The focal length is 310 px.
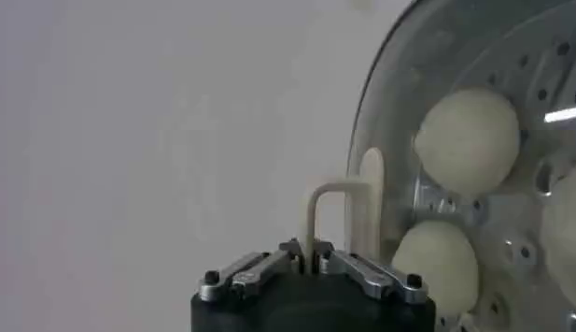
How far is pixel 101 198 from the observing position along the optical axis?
19.05 inches

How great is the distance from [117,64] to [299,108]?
0.29 m

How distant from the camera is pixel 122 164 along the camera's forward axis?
48.4cm

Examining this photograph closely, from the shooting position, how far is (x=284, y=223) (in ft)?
1.64

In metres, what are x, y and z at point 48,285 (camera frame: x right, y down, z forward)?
(-0.374, 0.186, 0.478)

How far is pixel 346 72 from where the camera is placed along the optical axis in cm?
51.8

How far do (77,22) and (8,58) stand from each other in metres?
0.12

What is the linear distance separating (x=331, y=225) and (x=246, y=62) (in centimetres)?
30.1

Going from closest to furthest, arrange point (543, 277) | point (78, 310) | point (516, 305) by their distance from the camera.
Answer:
point (543, 277)
point (516, 305)
point (78, 310)

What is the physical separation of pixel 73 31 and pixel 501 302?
2.081ft

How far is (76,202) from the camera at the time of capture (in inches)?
19.02

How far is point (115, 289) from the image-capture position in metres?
0.48

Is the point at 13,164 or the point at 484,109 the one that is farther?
the point at 13,164

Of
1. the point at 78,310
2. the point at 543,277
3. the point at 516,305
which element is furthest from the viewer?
the point at 78,310

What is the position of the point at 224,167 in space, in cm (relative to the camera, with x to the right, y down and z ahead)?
(-10.1, 0.3, 49.2)

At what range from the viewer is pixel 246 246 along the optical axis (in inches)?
19.35

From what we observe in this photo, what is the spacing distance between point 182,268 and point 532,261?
17.49 inches

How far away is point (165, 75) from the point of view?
490 millimetres

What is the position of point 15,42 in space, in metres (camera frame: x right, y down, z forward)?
(-0.418, -0.189, 0.480)

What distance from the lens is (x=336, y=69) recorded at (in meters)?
0.52

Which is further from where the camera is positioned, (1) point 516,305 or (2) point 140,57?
(2) point 140,57

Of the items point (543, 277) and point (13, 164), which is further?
point (13, 164)

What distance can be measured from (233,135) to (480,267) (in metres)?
0.38
